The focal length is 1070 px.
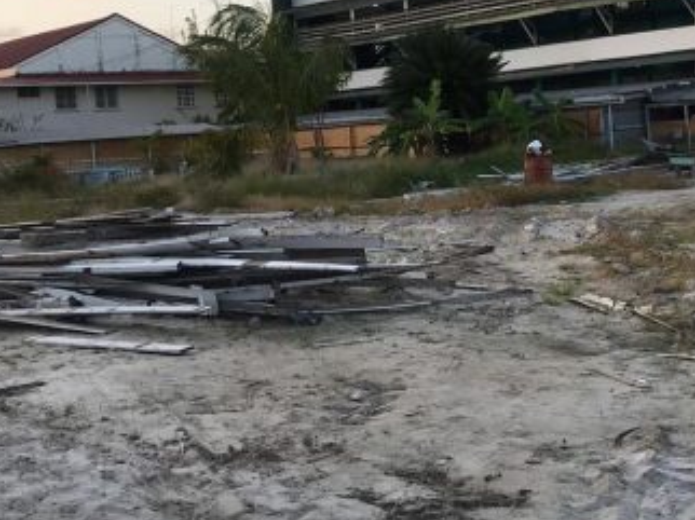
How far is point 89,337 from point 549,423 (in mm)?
4651

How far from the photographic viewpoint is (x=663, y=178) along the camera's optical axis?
25.6 metres

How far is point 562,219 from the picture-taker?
18.6 metres

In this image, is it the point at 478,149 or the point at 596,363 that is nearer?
the point at 596,363

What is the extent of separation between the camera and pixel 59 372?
8.58 metres

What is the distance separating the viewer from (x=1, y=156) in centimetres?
3902

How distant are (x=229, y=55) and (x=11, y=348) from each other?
25347mm

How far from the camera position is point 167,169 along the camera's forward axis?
38.2 meters

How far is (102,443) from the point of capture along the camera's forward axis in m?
6.69

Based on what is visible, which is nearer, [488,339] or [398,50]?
[488,339]

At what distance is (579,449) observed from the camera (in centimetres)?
606

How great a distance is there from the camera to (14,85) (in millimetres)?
45138

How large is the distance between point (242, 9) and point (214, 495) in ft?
102

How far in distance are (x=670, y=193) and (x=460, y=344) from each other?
14933 mm

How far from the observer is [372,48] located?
59.4 metres

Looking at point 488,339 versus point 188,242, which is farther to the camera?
point 188,242

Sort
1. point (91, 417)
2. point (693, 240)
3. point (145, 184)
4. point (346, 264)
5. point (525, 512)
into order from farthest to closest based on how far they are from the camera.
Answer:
point (145, 184), point (693, 240), point (346, 264), point (91, 417), point (525, 512)

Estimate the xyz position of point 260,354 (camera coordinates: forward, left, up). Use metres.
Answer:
(8.96, 0.72, -0.78)

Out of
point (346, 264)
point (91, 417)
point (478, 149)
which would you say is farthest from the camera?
point (478, 149)

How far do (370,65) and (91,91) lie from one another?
17783 millimetres

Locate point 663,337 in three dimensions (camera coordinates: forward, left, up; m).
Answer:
(8.97, -2.68, -0.66)

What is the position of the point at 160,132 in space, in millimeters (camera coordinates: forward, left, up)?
(43596, 7581, 5204)

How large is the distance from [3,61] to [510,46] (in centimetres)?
2418
